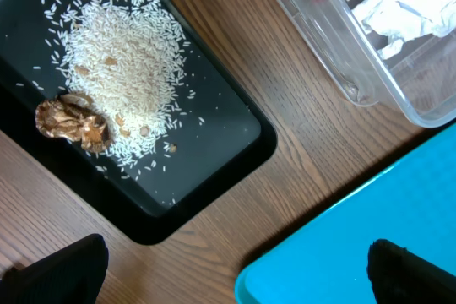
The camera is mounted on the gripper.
Query: What's the horizontal offset of the large teal tray at x=430, y=206 from the tool tip in this view?
A) left 9in B) right 9in
Result: B
Query: How far is the black tray at x=225, y=147 from my fingertips?
A) 30in B) 15in C) 8in
Result: C
Query: Please report the left/right offset of the white napkin at x=402, y=19 from the gripper.
A) left 5in B) right 5in
Result: B
